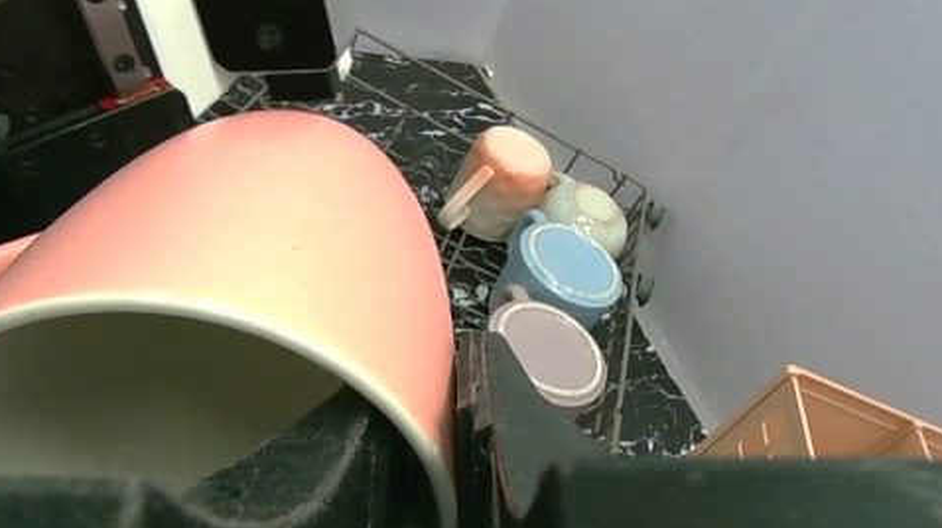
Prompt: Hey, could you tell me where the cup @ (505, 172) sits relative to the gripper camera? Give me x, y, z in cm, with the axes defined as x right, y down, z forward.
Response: 2.2, -8.2, 74.4

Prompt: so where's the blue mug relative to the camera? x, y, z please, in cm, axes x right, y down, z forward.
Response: 6.4, 1.0, 67.2

